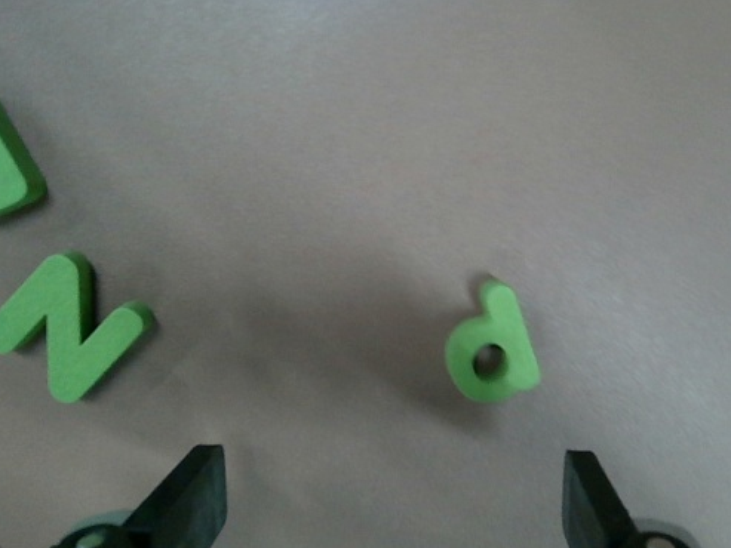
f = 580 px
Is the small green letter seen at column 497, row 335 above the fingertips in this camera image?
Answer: yes
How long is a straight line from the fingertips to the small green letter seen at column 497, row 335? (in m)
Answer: 0.050 m
